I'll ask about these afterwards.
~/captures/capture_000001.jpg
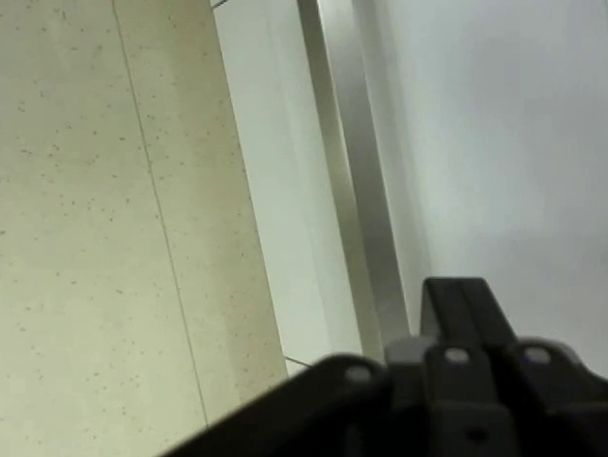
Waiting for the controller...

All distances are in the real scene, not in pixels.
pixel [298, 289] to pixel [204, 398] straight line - 203 mm
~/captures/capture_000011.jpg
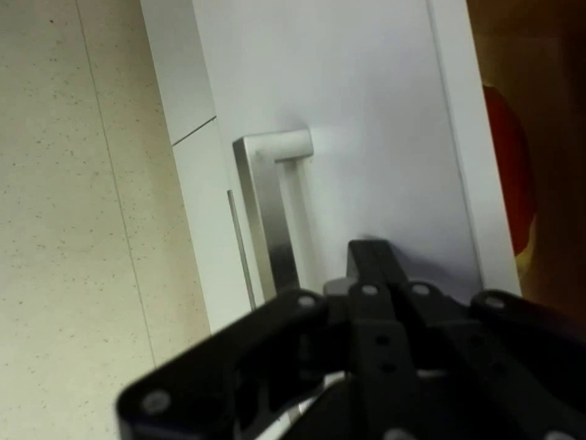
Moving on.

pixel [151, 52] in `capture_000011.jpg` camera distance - 947 mm
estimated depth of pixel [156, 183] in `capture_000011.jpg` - 918 mm
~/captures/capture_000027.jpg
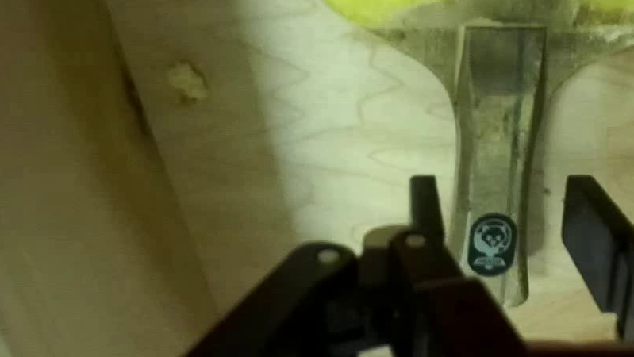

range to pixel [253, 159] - 218 mm
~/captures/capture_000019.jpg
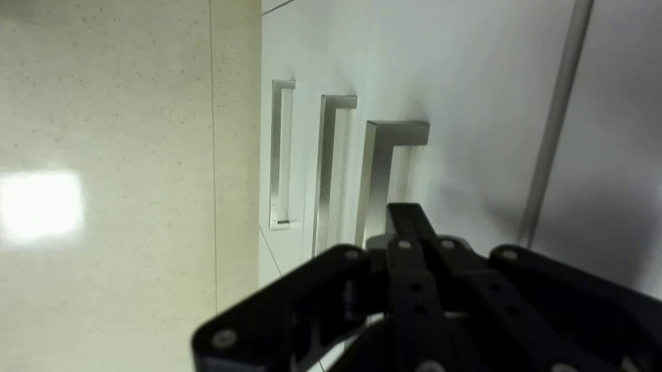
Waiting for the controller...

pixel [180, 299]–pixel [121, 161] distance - 369 mm
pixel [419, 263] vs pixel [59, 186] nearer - pixel [419, 263]
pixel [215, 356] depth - 80 mm
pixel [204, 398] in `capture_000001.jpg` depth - 990 mm
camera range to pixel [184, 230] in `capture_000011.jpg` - 936 mm
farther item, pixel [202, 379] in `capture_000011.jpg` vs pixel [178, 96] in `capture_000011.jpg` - pixel [178, 96] in `capture_000011.jpg`
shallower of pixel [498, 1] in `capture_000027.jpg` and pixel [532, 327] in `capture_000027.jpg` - pixel [498, 1] in `capture_000027.jpg`
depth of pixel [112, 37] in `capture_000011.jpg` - 910 mm
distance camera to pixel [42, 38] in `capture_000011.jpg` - 832 mm
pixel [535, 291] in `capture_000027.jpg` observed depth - 235 mm
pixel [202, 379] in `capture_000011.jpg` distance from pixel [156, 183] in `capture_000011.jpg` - 873 mm
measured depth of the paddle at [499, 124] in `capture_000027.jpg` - 185 mm
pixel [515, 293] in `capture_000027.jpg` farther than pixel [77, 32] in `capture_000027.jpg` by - 37 mm
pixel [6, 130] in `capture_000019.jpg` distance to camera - 711 mm
